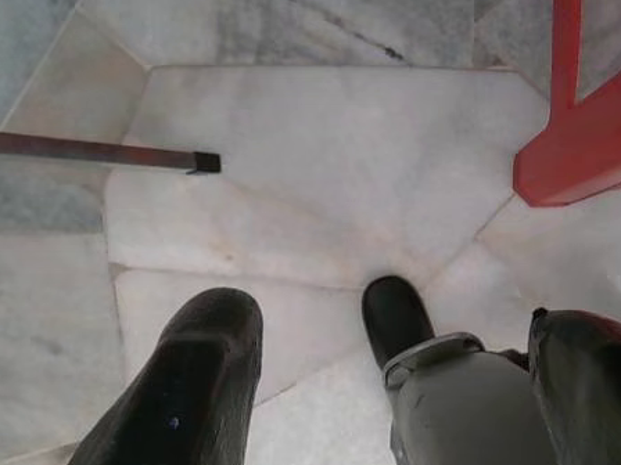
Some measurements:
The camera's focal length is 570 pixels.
From the camera, how far is the spot at x=42, y=71? Answer: Roughly 68.8 cm
From the camera, how far is the spot at x=398, y=7? Answer: Roughly 64.3 cm
From the camera, how far is the spot at x=248, y=54? Answer: Roughly 66.2 cm
From the camera, how far is the metal bar at pixel x=51, y=146? Answer: Roughly 51.8 cm
